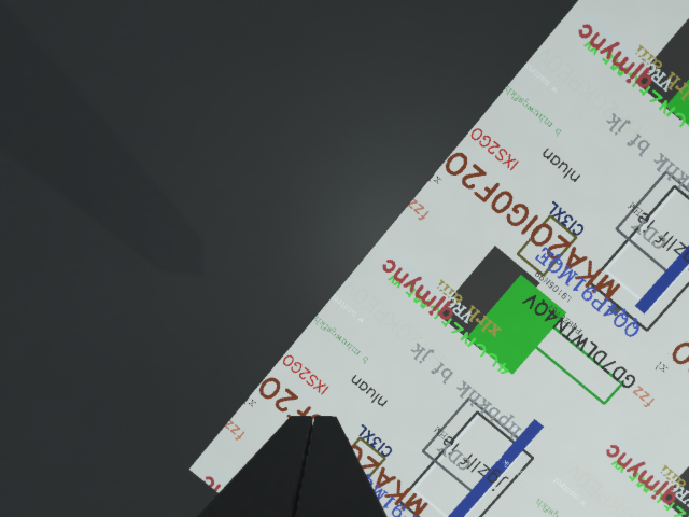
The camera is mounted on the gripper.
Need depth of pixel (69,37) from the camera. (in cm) The camera is 18 centimeters from pixel (69,37).
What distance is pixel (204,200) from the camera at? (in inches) Estimated at 7 inches.
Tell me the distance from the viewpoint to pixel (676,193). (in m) Approximately 0.18 meters.
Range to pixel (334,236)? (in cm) 18 centimeters, roughly.
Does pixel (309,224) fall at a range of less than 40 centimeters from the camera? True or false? true
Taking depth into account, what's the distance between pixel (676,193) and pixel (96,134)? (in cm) It comes to 23 centimeters.
